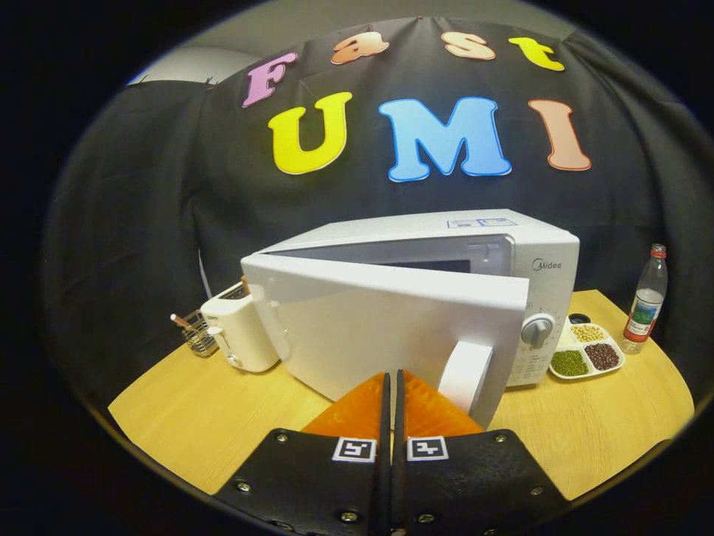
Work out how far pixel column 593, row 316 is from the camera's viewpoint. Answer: 309 mm
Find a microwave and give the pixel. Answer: column 435, row 298
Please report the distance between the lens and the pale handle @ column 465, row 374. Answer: 103 mm
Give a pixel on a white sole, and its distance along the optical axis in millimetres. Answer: white sole not visible
